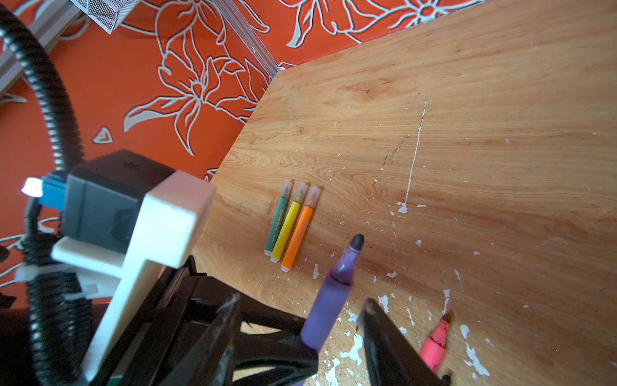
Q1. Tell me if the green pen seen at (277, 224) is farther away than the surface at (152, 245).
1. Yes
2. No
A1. 1.

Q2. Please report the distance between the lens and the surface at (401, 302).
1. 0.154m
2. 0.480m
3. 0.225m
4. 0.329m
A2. 3.

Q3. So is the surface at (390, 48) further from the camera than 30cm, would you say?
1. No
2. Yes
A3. 2.

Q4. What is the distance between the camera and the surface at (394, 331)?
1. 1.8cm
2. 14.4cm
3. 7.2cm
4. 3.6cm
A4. 3.

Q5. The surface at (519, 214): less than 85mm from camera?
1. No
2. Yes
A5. 1.

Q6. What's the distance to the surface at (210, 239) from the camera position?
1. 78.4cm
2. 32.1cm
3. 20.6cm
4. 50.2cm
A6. 4.

